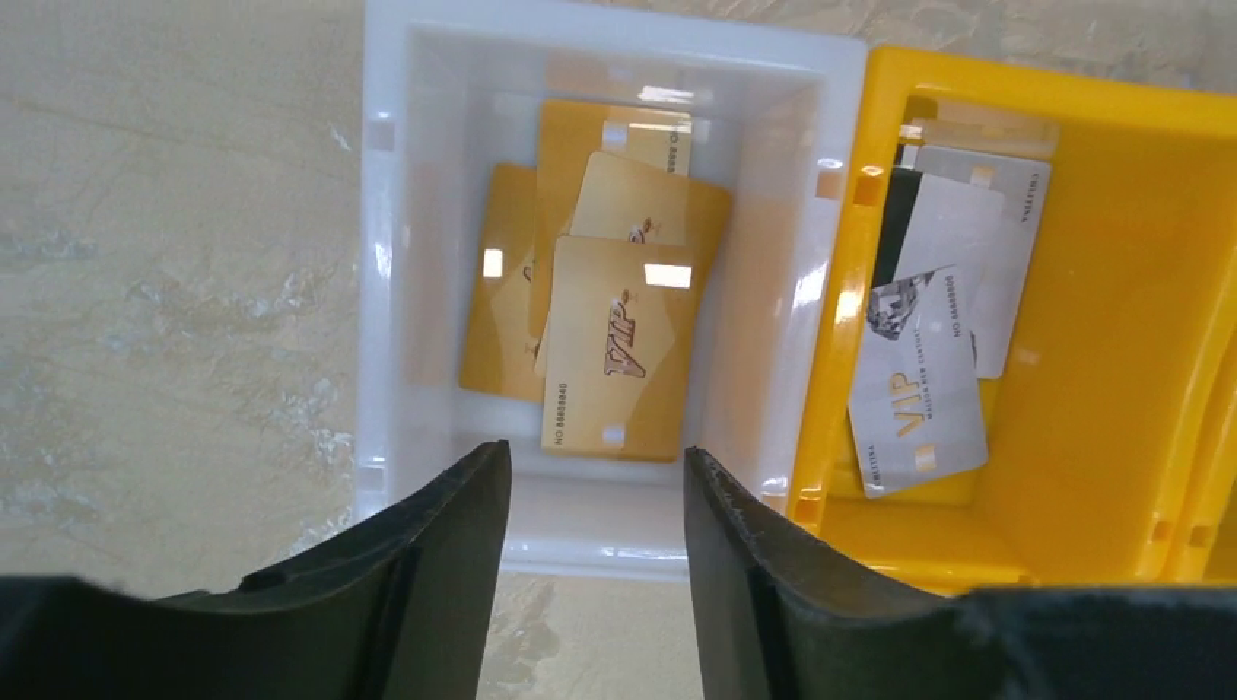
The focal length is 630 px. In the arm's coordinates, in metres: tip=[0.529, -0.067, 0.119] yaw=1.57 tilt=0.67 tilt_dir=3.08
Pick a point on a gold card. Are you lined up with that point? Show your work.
Gold card: pixel (629, 288)
Spot straight below the gripper: (592, 375)
Gap right in the image ≈ 0.014 m
Gap up in the image ≈ 0.034 m
Image right, in the arm's axes = (cos(yaw), sin(yaw)) = (cos(1.57), sin(1.57)) = (0.001, 1.000)
Image up, in the arm's axes = (-sin(yaw), cos(yaw)) = (-1.000, 0.001)
Move = gap right * image right + gap up * image up = 0.014 * (0.001, 1.000) + 0.034 * (-1.000, 0.001) = (-0.034, 0.014) m
New position = tip + move = (0.529, -0.067) + (-0.034, 0.014) = (0.495, -0.053) m
Length of the move = sqrt((-0.034)^2 + 0.014^2) = 0.037 m
Lined up (within 0.02 m)? 0.037 >= 0.02, so no
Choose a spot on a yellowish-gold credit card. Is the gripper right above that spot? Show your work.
Yellowish-gold credit card: pixel (642, 134)
Spot straight below the gripper: (592, 375)
Gap right in the image ≈ 0.018 m
Gap up in the image ≈ 0.088 m
Image right, in the arm's axes = (cos(yaw), sin(yaw)) = (cos(1.57), sin(1.57)) = (0.001, 1.000)
Image up, in the arm's axes = (-sin(yaw), cos(yaw)) = (-1.000, 0.001)
Move = gap right * image right + gap up * image up = 0.018 * (0.001, 1.000) + 0.088 * (-1.000, 0.001) = (-0.088, 0.018) m
New position = tip + move = (0.529, -0.067) + (-0.088, 0.018) = (0.441, -0.049) m
Length of the move = sqrt((-0.088)^2 + 0.018^2) = 0.090 m
Lined up (within 0.02 m)? 0.090 >= 0.02, so no
